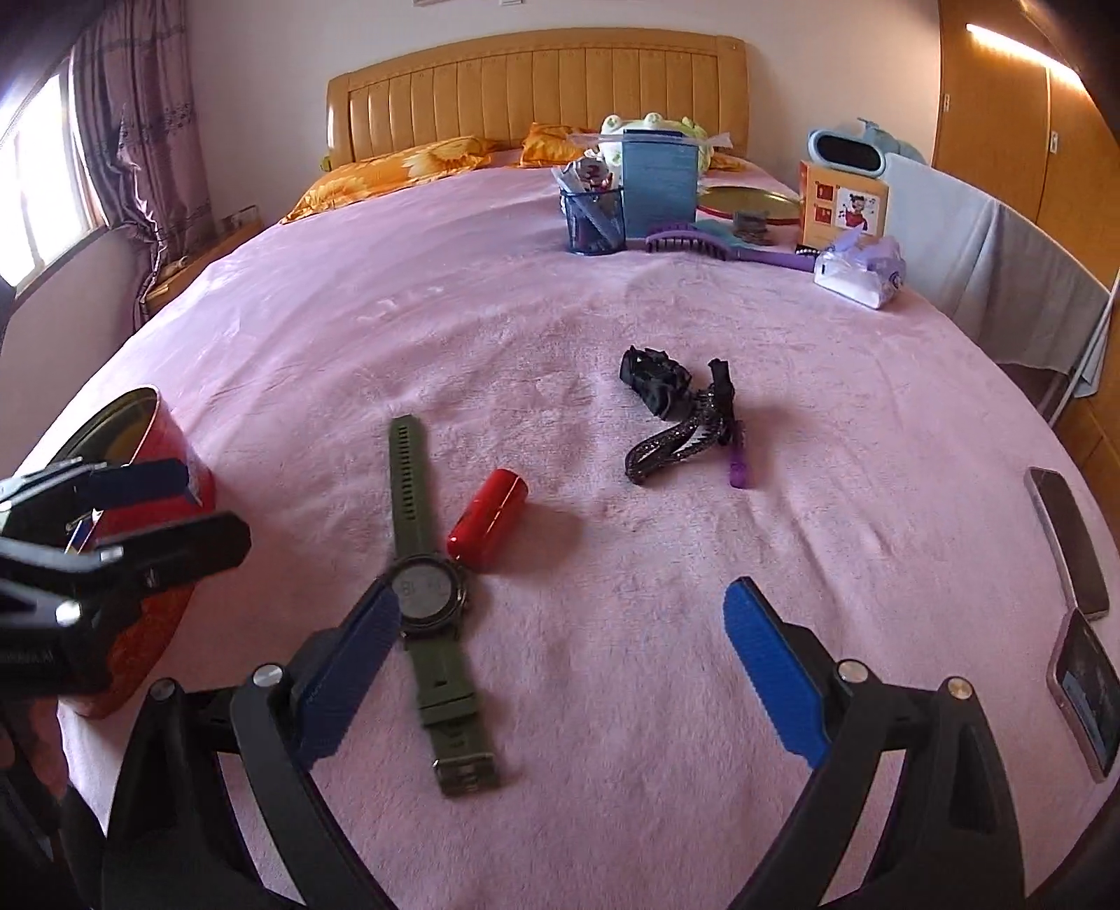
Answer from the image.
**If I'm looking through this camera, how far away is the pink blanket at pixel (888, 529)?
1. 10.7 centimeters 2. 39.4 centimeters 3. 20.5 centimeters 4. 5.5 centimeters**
3

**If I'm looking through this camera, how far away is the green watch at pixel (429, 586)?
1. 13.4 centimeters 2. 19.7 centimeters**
2

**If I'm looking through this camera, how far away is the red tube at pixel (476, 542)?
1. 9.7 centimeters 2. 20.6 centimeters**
2

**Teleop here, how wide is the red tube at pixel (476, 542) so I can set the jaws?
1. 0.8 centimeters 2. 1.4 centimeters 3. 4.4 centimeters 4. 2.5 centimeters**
4

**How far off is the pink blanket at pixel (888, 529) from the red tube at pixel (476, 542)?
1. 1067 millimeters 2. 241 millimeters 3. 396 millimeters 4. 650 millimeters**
2

